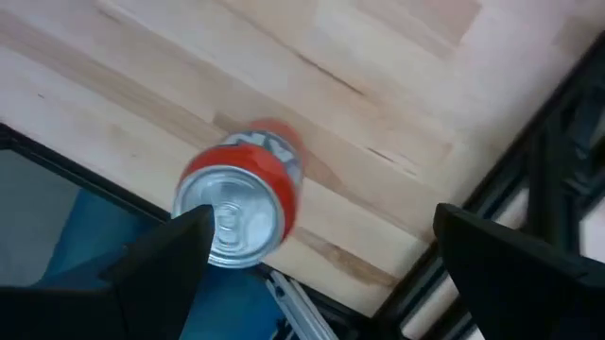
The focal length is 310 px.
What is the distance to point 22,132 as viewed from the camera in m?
0.28

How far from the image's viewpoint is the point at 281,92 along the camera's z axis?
0.814 ft

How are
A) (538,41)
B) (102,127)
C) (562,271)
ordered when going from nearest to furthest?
1. (562,271)
2. (538,41)
3. (102,127)

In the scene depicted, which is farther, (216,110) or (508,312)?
(216,110)

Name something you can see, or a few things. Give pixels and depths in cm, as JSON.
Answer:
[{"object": "can", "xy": [240, 204], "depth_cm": 15.0}]

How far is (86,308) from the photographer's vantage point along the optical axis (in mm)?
47

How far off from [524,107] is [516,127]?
0.054 feet

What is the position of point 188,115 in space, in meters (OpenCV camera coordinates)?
(-0.096, -0.047, 0.260)

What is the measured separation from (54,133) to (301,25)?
0.24 m

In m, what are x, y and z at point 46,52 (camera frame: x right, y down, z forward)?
(-0.211, -0.099, 0.252)

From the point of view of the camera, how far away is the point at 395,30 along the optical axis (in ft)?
0.75

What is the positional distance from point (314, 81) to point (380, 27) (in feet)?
0.20

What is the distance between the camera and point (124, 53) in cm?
24.7

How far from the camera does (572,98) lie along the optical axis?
8.54 inches

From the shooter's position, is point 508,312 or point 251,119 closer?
point 508,312

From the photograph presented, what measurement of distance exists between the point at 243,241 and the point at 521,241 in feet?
0.38

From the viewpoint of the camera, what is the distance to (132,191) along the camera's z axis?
28.7 cm

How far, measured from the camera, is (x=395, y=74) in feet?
0.78
